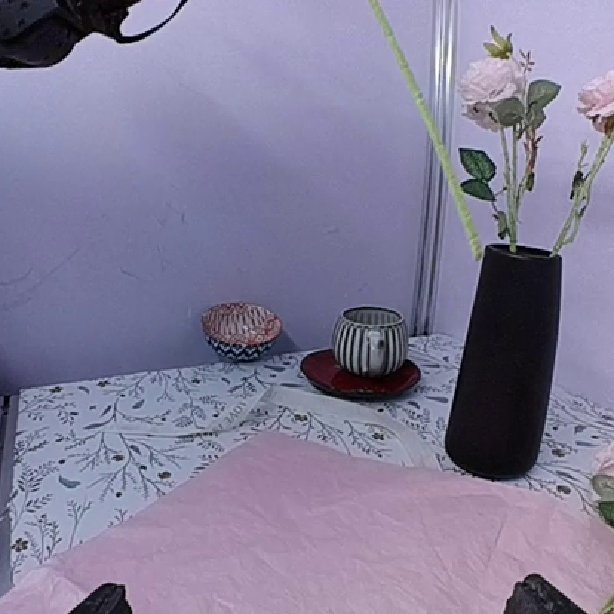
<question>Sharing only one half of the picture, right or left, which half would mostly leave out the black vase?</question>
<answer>Left.</answer>
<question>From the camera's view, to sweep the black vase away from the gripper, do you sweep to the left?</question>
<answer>No.</answer>
